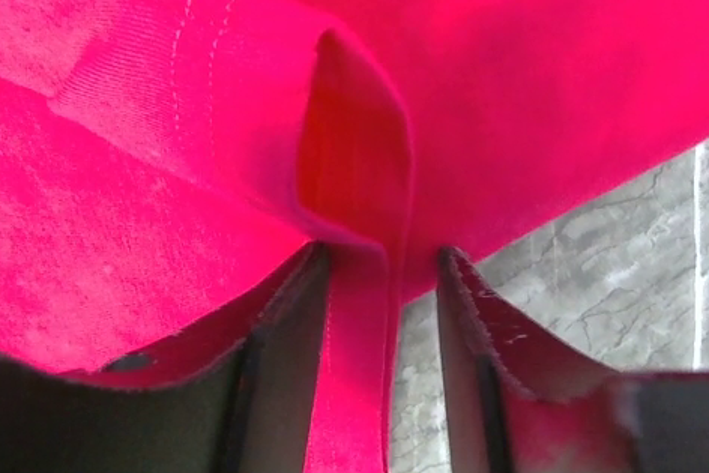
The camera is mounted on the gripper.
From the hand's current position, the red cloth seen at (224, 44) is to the left.
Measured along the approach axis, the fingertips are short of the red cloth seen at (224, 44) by 1.2 centimetres.
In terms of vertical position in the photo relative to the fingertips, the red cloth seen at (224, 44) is further up.
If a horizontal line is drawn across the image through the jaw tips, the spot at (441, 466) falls below it.
